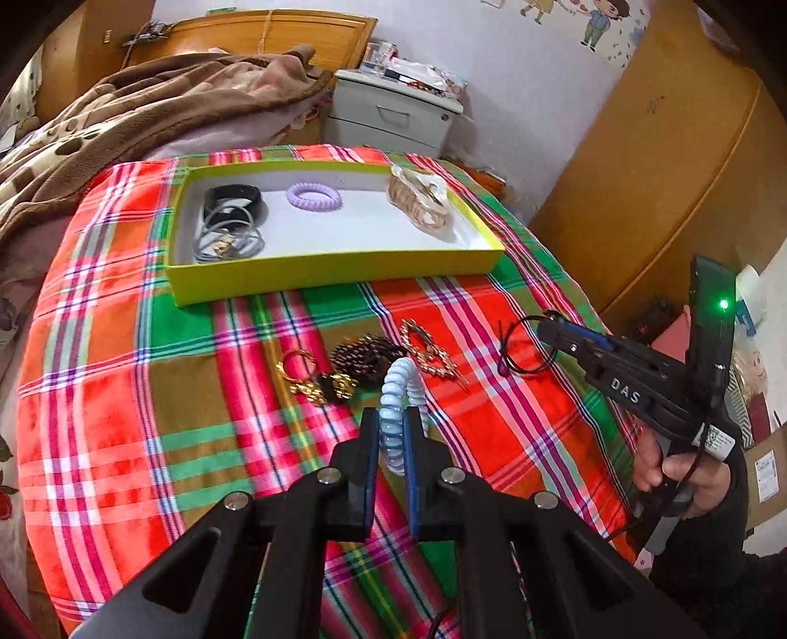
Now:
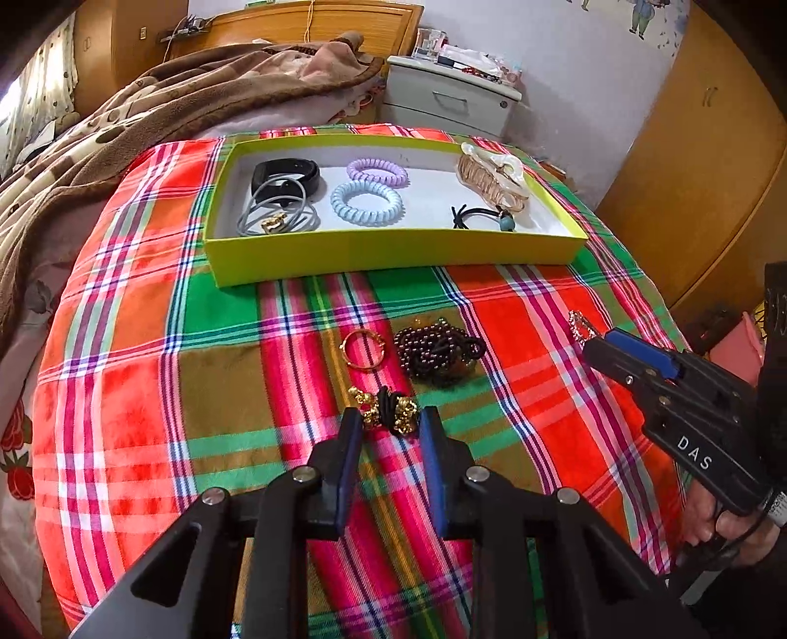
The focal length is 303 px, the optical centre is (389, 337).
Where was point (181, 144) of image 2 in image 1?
[137, 165]
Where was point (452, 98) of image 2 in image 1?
[395, 112]
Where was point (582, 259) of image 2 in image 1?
[502, 268]
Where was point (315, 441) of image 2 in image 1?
[264, 431]
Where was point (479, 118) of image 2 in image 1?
[420, 132]
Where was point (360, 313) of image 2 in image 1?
[296, 326]
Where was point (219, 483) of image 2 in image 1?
[188, 471]
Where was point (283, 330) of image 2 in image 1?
[233, 341]
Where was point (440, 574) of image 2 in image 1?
[376, 539]
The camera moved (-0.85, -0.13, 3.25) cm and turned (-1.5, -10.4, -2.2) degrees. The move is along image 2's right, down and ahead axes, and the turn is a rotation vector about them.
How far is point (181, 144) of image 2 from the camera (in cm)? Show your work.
Match in image 1: (137, 165)
Lens distortion: too large to triangulate
Depth by eye ≈ 23.2 cm
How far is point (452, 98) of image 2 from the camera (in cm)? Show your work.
Match in image 1: (395, 112)
Lens distortion: too large to triangulate
Depth by eye ≈ 66.4 cm
